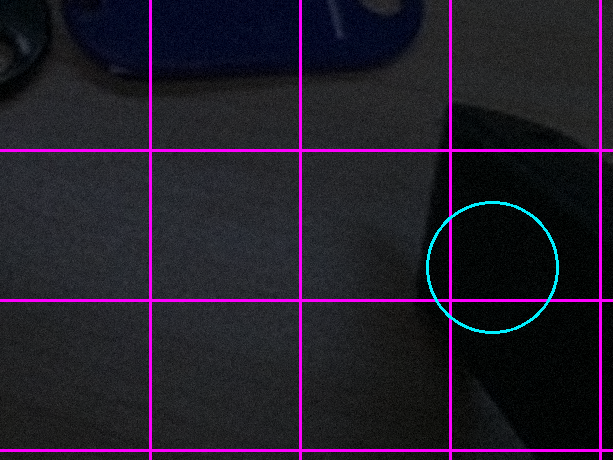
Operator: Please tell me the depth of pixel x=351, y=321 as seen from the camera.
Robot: approximately 11.3 cm
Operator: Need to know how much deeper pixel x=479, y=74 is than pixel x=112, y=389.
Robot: approximately 2.7 cm
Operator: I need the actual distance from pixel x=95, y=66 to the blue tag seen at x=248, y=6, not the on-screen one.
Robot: approximately 2.2 cm
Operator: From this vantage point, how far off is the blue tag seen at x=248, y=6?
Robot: approximately 12.3 cm
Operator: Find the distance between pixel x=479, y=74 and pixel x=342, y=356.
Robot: approximately 4.4 cm
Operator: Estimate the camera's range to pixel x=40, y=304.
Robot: approximately 10.5 cm
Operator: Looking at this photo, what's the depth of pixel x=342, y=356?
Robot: approximately 11.2 cm
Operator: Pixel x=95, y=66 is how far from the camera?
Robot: approximately 11.8 cm
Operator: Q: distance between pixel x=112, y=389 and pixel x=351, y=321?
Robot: approximately 2.9 cm
